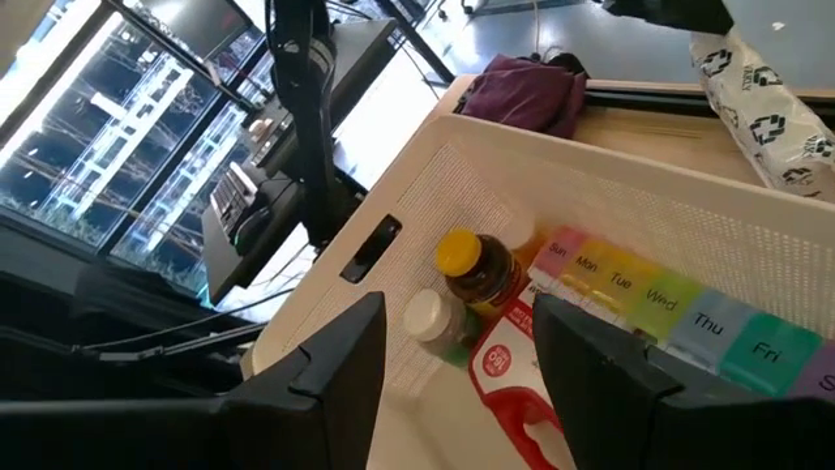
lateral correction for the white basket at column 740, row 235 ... right
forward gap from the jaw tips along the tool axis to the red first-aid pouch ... 8.0 inches
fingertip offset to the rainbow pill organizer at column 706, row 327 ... 6.5 inches to the right; 3.6 inches down; 5.2 inches forward
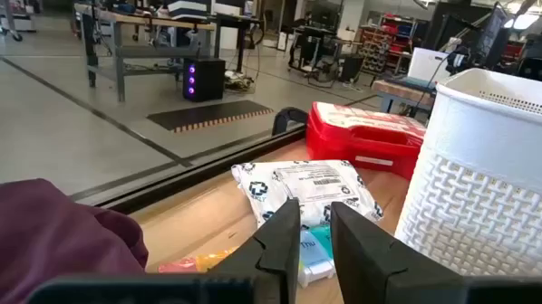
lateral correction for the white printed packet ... right
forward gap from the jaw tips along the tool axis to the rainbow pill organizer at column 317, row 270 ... 5.7 inches
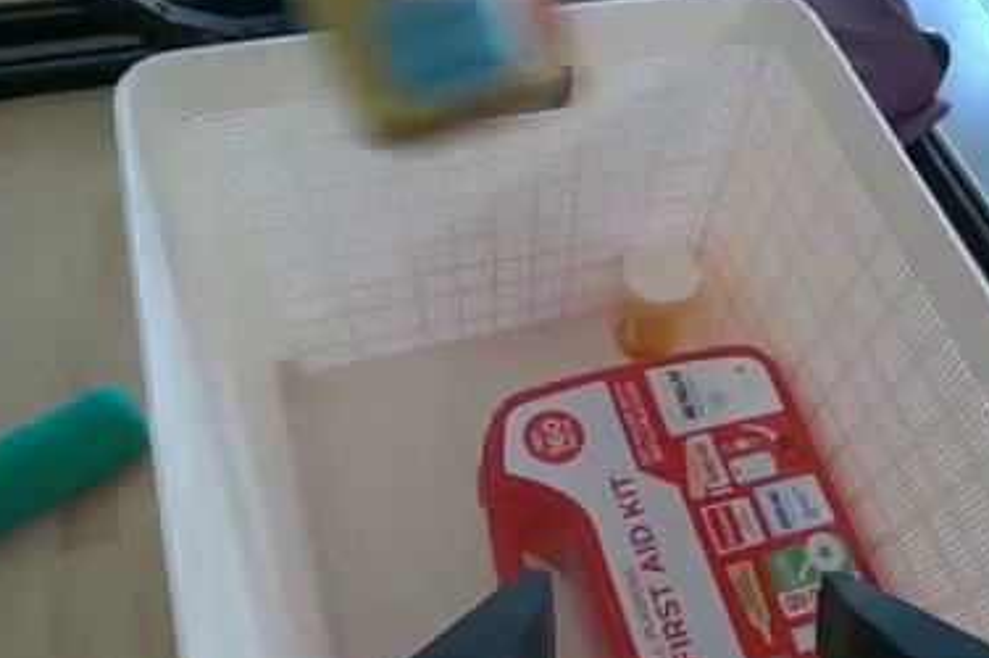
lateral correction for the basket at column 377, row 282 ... left
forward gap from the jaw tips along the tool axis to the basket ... 14.3 inches
